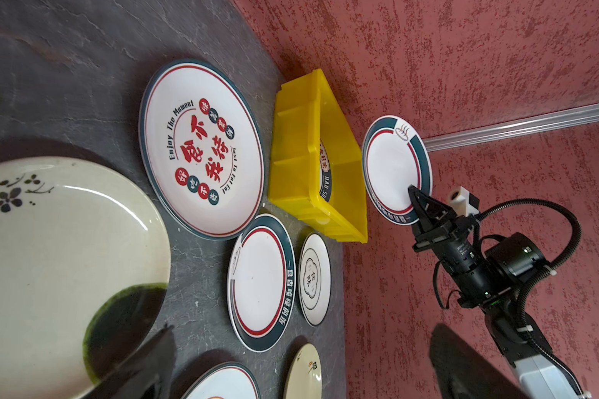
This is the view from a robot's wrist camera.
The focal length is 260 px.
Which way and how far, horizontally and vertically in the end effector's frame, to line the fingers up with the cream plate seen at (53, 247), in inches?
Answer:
Left by 6.9 in; down by 1.0 in.
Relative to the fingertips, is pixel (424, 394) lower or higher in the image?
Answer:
Lower.
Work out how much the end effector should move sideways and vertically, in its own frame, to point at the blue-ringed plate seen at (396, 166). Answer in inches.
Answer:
Right by 7.1 in; down by 3.5 in.
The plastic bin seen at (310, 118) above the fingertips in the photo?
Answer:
Yes.
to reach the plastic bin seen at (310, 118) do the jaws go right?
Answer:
Yes.
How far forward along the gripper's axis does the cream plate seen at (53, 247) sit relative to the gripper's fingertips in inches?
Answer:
3.5 in.
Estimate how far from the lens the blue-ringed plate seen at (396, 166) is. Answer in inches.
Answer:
19.0 in.
